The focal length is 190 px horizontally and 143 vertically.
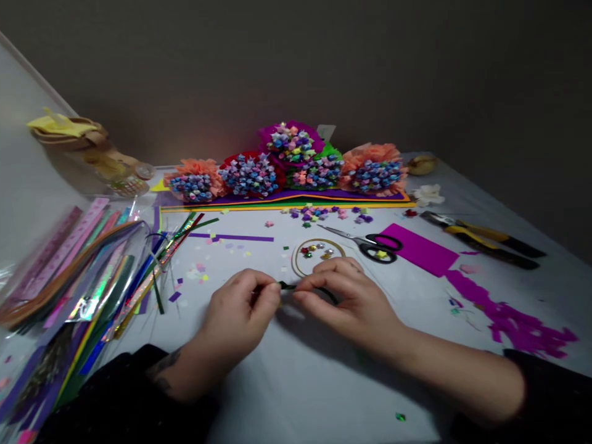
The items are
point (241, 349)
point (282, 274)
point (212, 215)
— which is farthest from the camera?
point (212, 215)

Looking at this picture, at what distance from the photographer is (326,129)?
450 millimetres

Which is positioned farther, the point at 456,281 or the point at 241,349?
the point at 456,281

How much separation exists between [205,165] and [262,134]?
0.413 ft

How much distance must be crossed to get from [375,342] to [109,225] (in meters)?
0.43

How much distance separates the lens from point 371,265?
318 millimetres

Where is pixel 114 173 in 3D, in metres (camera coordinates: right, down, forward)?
(-0.352, -0.127, 0.319)

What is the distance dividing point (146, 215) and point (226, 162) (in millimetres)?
201

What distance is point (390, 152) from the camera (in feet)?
1.25

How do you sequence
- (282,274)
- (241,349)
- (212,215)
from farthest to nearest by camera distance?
(212,215), (282,274), (241,349)

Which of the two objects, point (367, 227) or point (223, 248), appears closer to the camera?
point (223, 248)

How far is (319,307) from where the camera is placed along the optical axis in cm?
19.4

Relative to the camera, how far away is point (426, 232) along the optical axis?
0.38 m

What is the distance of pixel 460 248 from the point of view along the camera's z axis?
36.0cm

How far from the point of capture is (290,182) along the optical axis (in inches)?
15.15

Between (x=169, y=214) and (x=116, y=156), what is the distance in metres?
0.15

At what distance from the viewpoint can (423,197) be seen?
0.41 meters

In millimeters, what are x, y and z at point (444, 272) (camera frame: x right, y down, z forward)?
(209, 98, 326)

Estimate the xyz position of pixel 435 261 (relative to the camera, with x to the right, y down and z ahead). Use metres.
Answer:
(0.204, 0.078, 0.336)

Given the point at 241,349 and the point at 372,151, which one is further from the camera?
the point at 372,151

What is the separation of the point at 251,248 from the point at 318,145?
0.865ft

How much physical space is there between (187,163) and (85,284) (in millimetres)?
289

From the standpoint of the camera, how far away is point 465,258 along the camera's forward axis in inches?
13.69
